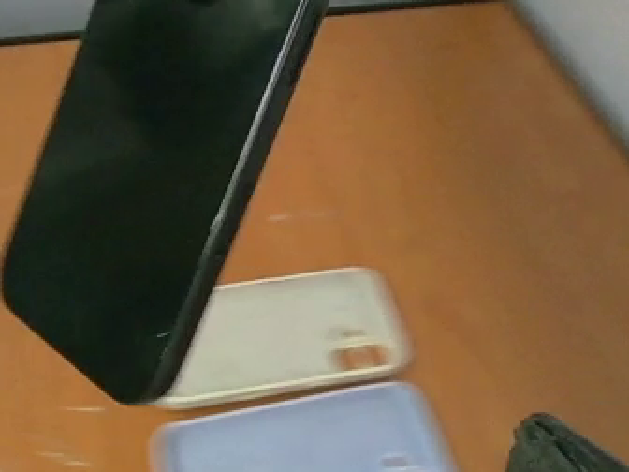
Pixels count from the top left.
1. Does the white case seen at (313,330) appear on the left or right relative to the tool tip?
Right
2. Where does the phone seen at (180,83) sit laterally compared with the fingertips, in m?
Left by 0.013 meters
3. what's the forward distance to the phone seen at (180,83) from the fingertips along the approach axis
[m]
0.096 meters
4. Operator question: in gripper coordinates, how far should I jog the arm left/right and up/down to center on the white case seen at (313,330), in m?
Right by 0.050 meters, down by 0.213 meters
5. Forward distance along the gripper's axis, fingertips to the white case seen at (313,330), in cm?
29.3 centimeters
